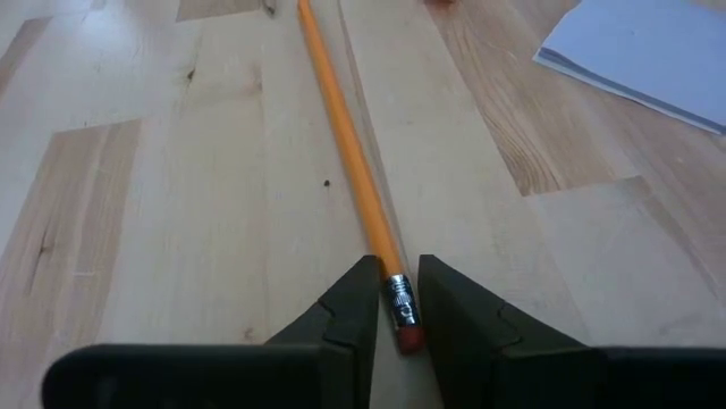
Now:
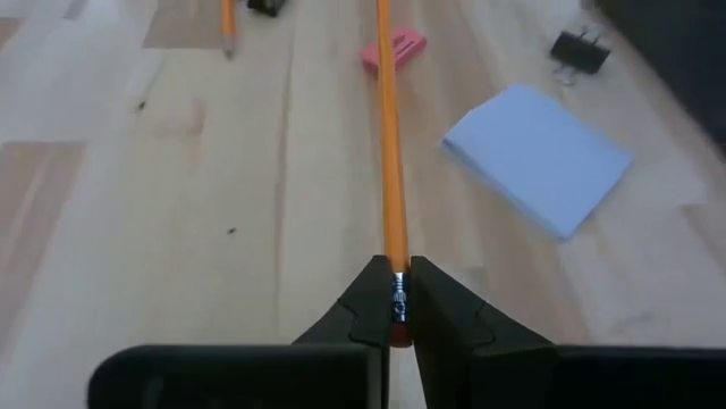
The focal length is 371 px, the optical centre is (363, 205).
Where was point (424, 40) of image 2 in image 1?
out of view
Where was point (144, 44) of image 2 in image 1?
[178, 18]
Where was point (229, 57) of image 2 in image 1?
[271, 14]
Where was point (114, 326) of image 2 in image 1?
[214, 311]
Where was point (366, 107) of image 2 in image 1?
[439, 35]
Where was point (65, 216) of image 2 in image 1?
[131, 200]
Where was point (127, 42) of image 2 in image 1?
[159, 19]
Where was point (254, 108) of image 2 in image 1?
[314, 57]
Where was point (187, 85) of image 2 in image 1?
[234, 48]
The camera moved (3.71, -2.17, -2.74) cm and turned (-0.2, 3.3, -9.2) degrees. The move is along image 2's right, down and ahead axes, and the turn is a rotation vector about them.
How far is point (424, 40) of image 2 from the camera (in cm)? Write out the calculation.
In image 1: out of view, so can't triangulate
Estimated depth ≈ 23.7 cm
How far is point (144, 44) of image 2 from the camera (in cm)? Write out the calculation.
In image 1: (178, 18)
Lens distortion: small
Without the rotation = (178, 18) rotated by (0.2, -3.3, 9.2) degrees = (184, -19)
Shift in y = -19 - 44 = -63 px
Pixels from centre = -19 - 205 = -224 px
Depth = (focal length * move down - pixels from centre * move ahead) / shift = (371 * (-2.17) - (-224) * (-2.74)) / (-63) = (-805.07 - 613.76) / (-63) = -1418.83 / (-63) = 22.5 cm
